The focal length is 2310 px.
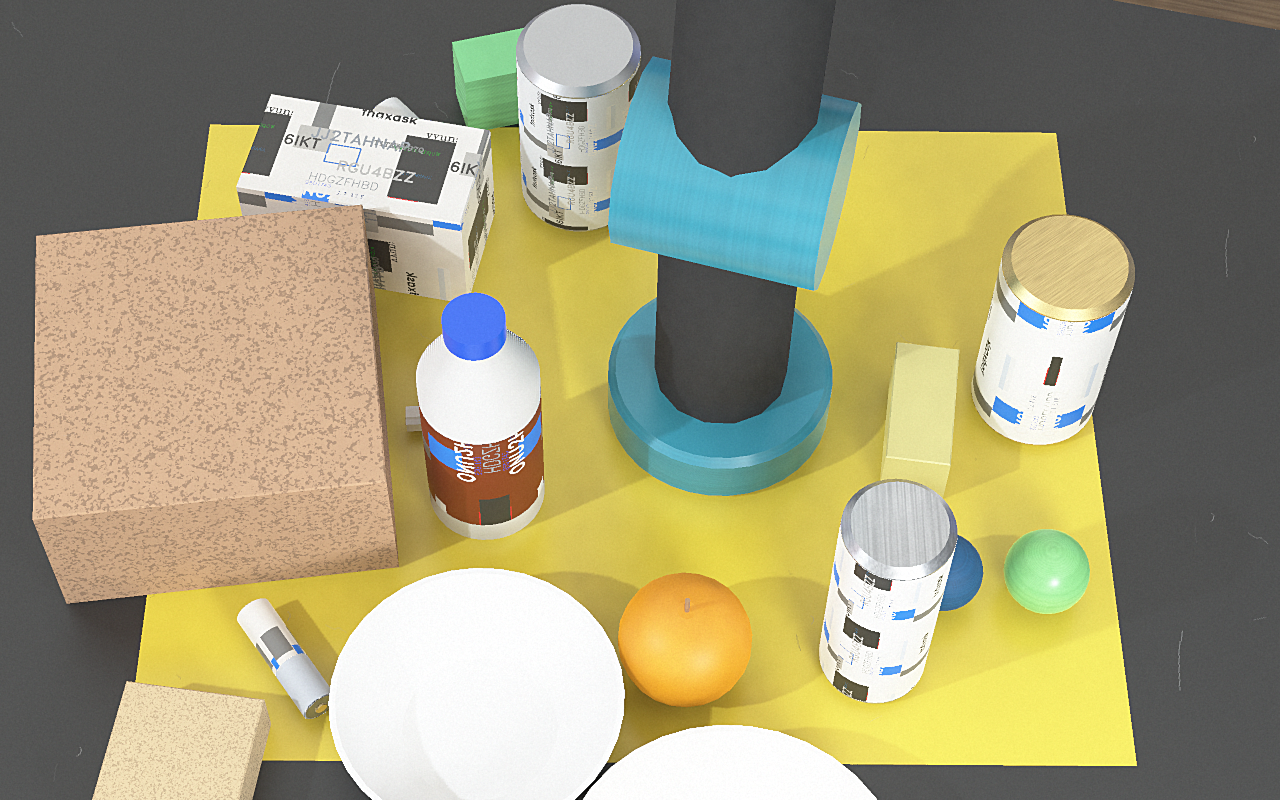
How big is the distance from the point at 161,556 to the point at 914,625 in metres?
0.371

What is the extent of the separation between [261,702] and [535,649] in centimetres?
13.7

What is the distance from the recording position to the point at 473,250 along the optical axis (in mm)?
1260

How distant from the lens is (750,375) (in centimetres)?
115.7

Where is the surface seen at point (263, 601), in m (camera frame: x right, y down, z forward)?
(-0.188, 0.100, 1.149)

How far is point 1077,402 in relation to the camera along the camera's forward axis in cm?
119.3

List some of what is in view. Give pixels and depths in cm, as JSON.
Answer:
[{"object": "block", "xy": [920, 415], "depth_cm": 119.4}, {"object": "bowl", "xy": [476, 692], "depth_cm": 113.7}]

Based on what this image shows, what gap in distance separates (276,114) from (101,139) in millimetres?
141

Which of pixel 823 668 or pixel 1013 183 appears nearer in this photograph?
pixel 823 668

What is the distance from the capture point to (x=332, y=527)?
113.7cm

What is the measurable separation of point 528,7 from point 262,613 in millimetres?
441

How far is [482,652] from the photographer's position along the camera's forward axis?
114.7 cm

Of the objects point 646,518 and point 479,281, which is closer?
point 646,518

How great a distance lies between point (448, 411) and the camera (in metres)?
1.099

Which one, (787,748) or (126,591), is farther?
(126,591)

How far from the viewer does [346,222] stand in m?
1.194

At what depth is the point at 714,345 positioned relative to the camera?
113.1cm

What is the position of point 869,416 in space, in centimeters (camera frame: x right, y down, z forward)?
(12.3, 0.9, 123.4)
